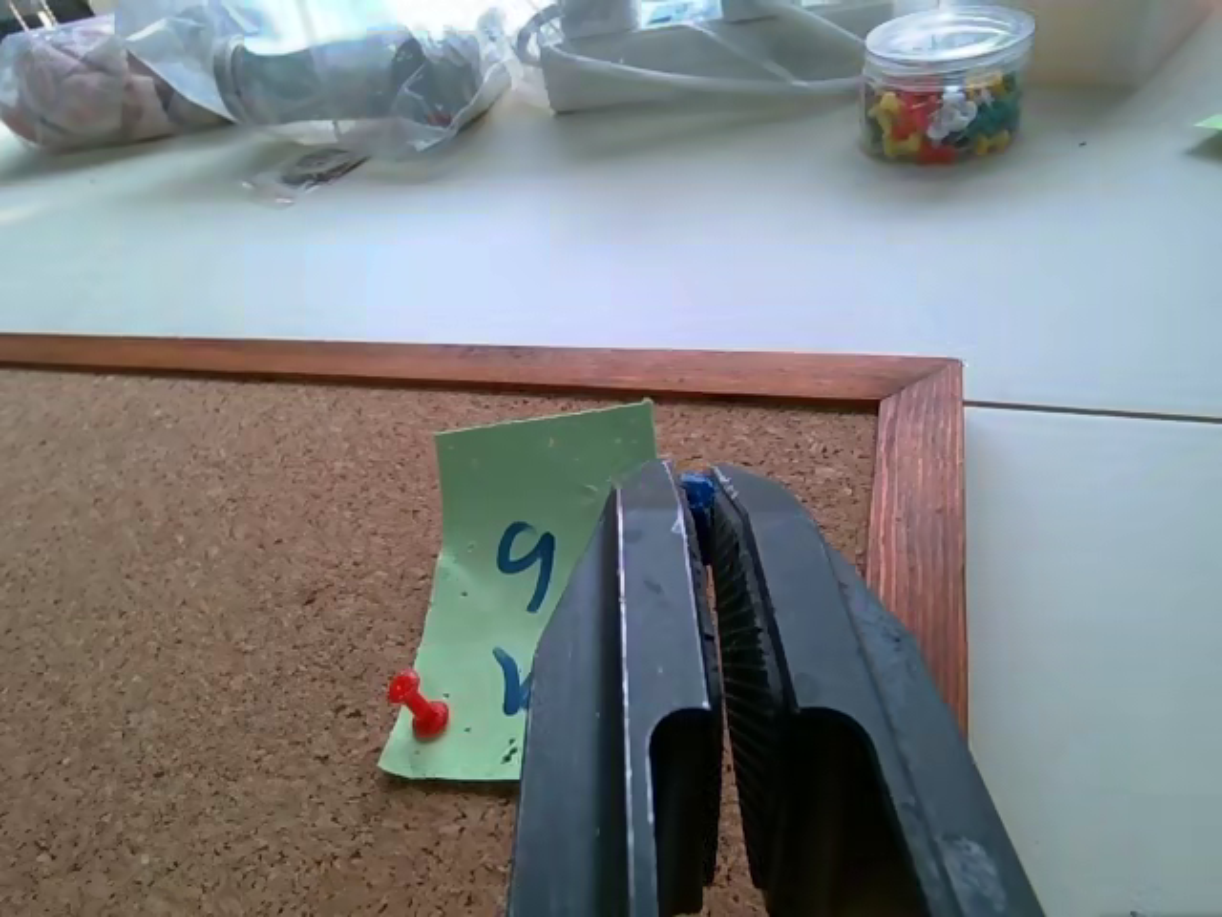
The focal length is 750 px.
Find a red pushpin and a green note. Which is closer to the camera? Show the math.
Red pushpin: pixel (430, 715), depth: about 13.9 cm
Green note: pixel (527, 482), depth: about 16.4 cm
Compare the depths: 13.9 < 16.4
Closer: red pushpin
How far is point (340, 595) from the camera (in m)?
0.170
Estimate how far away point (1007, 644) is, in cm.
14.5
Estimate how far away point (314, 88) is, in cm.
43.0
